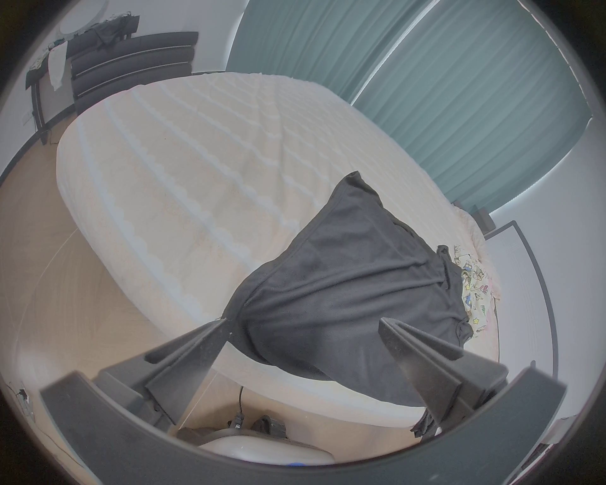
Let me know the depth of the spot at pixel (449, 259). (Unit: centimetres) 41.5 centimetres or so.
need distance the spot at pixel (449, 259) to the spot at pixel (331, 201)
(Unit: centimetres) I'd say 45.8 centimetres.
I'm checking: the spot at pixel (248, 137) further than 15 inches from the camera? No
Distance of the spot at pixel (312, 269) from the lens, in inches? Somewhere near 8.0 inches.
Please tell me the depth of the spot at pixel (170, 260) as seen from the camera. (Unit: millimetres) 139 millimetres from the camera.
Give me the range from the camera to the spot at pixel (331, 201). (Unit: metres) It's about 0.285 metres away.
